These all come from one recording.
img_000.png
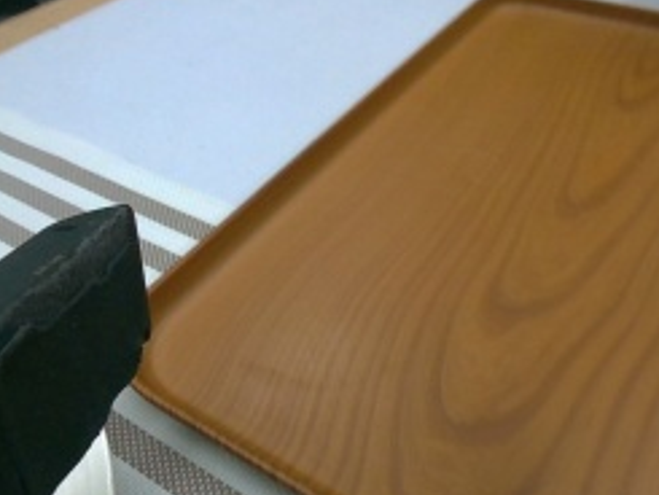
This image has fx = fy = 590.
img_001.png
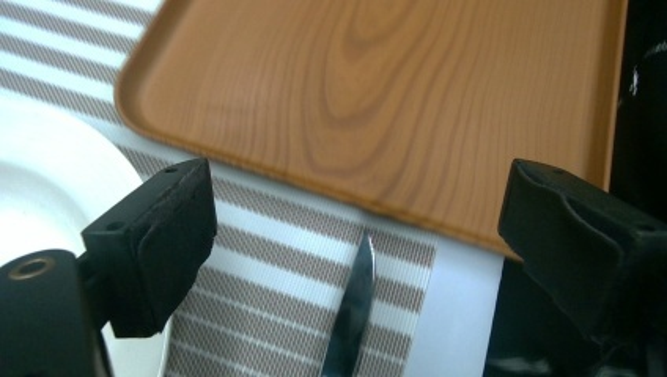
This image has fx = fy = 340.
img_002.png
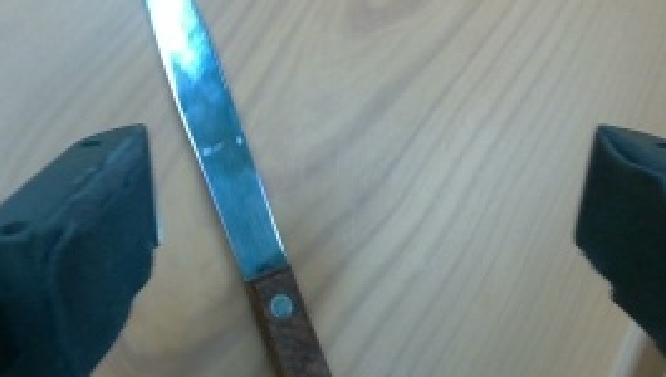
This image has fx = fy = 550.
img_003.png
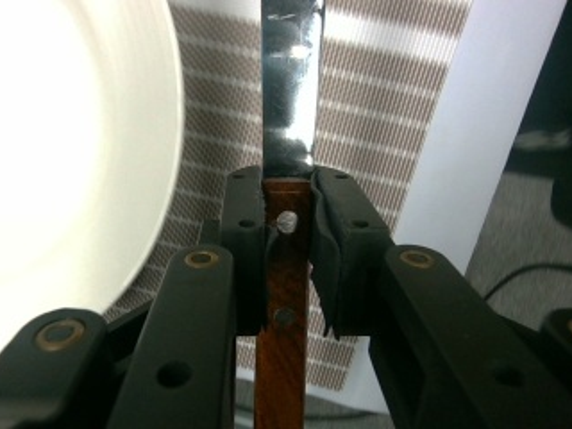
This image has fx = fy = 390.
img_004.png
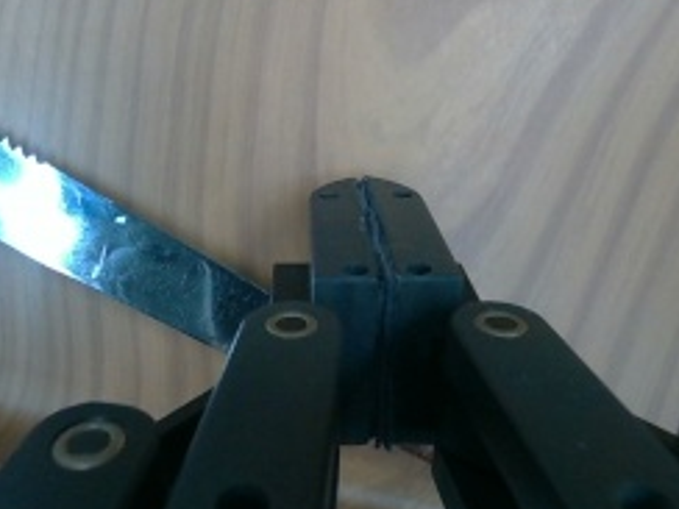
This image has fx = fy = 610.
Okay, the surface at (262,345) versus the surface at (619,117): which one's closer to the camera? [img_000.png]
the surface at (262,345)
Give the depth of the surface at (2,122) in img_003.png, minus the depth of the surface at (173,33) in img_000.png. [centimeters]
-27.4cm
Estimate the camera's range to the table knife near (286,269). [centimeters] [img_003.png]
9.9cm
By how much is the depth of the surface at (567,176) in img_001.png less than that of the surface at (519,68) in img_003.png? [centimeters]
7.8cm
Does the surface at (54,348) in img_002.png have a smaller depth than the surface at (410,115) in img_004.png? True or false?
true
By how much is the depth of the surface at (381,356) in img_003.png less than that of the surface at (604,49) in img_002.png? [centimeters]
12.2cm
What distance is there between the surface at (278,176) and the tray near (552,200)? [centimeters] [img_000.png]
12.8cm
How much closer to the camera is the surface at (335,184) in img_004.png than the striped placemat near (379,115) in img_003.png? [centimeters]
5.7cm
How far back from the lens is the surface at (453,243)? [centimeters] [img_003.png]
17.7cm
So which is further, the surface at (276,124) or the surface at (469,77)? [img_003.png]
the surface at (469,77)
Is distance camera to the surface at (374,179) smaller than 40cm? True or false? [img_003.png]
true
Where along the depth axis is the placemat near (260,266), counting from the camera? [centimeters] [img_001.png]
17.1cm
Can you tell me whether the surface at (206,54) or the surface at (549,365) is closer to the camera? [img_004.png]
the surface at (549,365)
